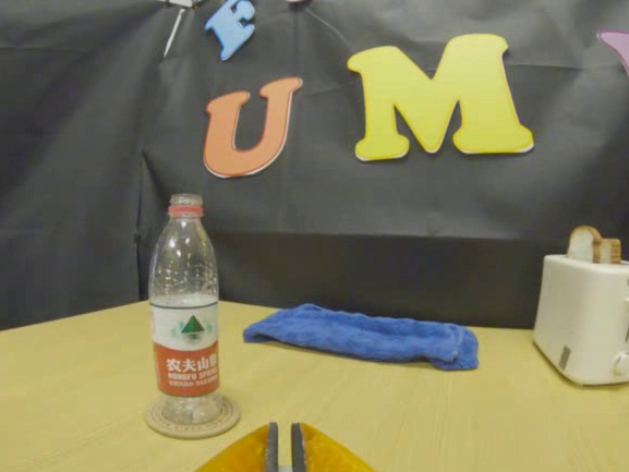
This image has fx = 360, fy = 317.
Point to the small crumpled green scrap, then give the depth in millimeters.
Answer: not visible
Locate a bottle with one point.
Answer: (x=185, y=309)
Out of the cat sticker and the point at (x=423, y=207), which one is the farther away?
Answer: no cat sticker in view
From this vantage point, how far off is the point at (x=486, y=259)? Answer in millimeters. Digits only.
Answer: 562
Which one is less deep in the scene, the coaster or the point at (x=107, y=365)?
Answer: coaster
